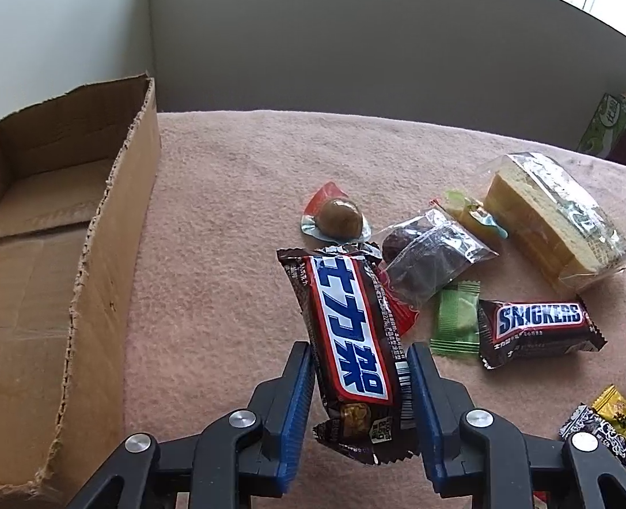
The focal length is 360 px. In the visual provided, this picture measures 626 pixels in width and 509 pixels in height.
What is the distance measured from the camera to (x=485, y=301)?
6.71 inches

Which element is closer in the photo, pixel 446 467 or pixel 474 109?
pixel 446 467

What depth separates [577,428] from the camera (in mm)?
122

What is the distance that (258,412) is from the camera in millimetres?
84

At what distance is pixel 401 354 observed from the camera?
0.106m

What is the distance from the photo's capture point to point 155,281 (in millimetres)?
177

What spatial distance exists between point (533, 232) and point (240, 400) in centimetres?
19.7

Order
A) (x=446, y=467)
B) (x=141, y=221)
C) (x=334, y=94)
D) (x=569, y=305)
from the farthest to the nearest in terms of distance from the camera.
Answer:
(x=334, y=94)
(x=141, y=221)
(x=569, y=305)
(x=446, y=467)

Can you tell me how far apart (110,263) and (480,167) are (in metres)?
0.274

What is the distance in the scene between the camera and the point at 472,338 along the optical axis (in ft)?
0.520

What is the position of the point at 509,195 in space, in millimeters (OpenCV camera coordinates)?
(130, -40, 207)

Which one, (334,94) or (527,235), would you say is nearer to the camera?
(527,235)

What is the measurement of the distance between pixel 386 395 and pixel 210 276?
0.118m

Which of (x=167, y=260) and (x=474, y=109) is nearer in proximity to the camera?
(x=167, y=260)

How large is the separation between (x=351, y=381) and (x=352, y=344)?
12mm

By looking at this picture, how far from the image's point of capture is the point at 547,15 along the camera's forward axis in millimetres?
517

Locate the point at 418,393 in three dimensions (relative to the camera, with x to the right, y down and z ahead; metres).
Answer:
(0.028, 0.038, 0.089)

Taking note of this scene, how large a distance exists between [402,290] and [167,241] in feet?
0.443

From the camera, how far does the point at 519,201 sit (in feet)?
0.660

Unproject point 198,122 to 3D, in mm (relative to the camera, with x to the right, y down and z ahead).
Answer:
(-102, -113, 282)

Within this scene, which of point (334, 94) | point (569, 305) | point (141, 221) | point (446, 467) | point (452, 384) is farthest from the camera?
point (334, 94)

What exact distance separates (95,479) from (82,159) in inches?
10.36

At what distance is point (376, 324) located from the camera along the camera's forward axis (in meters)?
0.111
